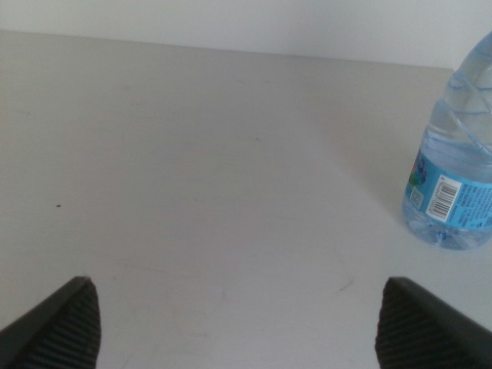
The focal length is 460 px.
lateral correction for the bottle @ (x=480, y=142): right
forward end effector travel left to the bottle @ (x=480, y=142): 0.174 m
